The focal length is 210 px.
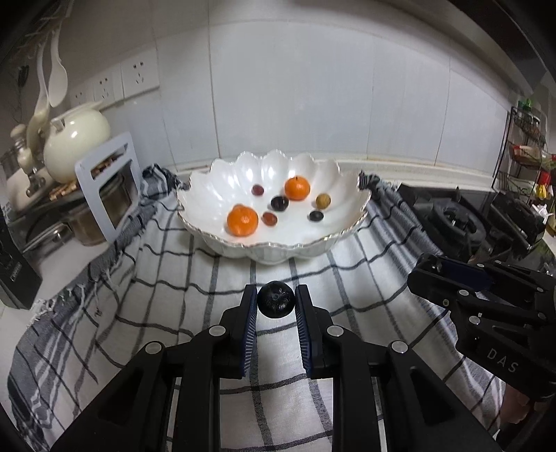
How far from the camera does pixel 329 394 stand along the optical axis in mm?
150

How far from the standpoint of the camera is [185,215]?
10.24 inches

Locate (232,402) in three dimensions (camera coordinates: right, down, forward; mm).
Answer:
(-39, 149, 146)

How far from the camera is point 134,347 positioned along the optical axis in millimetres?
178

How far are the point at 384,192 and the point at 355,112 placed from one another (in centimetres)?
19.4

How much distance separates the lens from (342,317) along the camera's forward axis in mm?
208

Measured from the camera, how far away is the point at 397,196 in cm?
31.7

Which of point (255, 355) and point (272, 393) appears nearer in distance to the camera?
point (272, 393)

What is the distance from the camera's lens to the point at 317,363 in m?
0.06

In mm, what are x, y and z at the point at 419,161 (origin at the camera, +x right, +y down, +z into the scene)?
(403, -207, 471)

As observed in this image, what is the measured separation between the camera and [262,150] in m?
0.43

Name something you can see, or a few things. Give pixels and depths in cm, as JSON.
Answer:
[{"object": "small berry", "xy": [276, 299], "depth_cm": 11.7}]

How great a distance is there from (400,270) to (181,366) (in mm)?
270

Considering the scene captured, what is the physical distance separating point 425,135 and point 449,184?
0.19 meters

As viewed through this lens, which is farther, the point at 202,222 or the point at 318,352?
the point at 202,222

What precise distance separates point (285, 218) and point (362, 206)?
0.12 metres

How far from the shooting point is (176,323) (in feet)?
0.68

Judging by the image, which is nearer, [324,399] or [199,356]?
[199,356]
